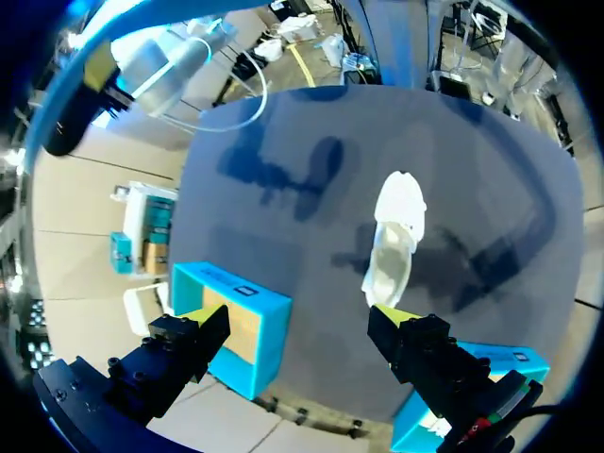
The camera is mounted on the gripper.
Prompt: Is the spot at (x=376, y=200) in front of the spot at (x=372, y=275), as seen from the camera? Return a boolean.
Response: false

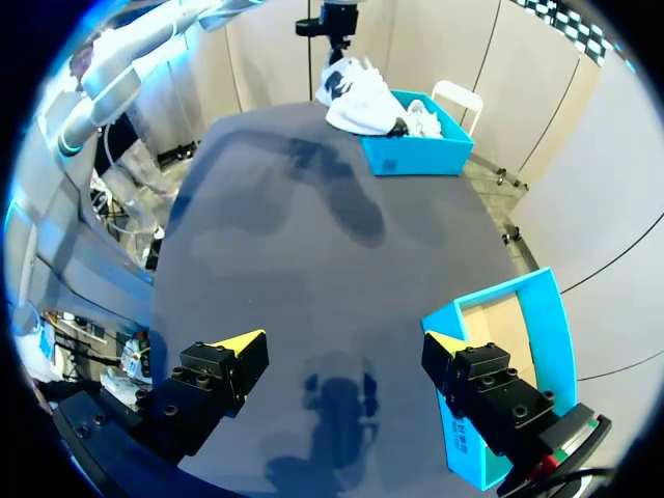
Prompt: Is the spot at (x=420, y=228) in front of the spot at (x=248, y=163), as seen from the camera? Return a boolean.
Response: true

